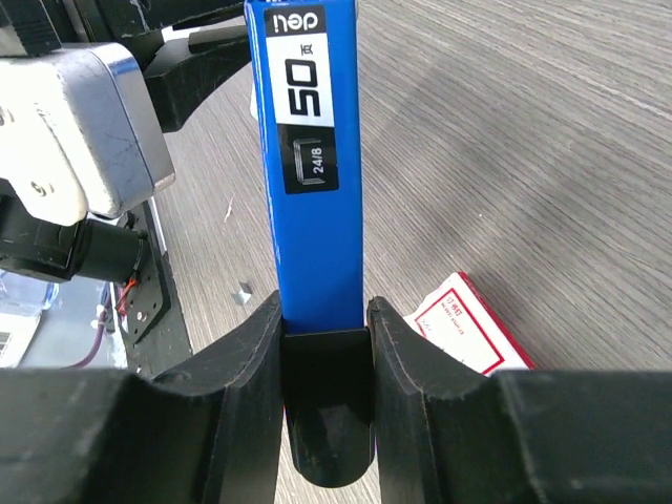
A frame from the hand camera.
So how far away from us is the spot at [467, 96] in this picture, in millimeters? 239
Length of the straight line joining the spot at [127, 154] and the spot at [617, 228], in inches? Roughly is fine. 7
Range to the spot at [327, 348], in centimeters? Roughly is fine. 12
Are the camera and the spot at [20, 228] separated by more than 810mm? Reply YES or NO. NO.
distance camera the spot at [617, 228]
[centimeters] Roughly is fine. 17
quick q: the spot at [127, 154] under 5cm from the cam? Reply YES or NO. NO.
